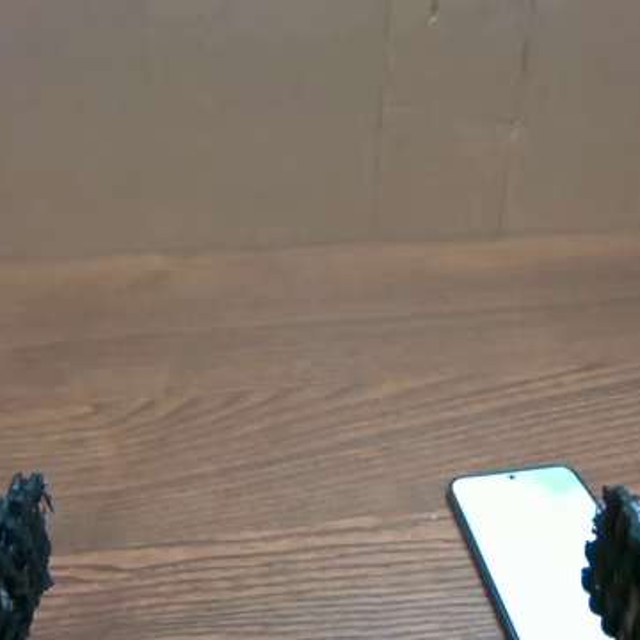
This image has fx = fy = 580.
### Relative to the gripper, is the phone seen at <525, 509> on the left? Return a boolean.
False

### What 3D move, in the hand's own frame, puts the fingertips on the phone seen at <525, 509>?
10.6 cm right, then 15.4 cm down, then 16.1 cm forward

